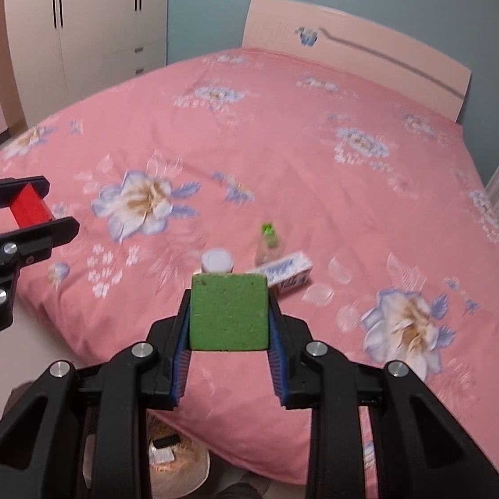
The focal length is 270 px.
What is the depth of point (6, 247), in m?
0.10
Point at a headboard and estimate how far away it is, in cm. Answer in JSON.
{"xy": [331, 37], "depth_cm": 153.6}
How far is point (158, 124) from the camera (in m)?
0.82
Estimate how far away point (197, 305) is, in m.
0.10
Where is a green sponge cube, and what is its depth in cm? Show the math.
Pixel: (229, 305)
Edge pixels: (190, 312), (268, 312)
Apparent size = 268 − 190 = 78 px
Real size ≈ 2.8 cm
Distance = focal length × real size / apparent size = 270 × 2.8 / 78 = 9.7 cm
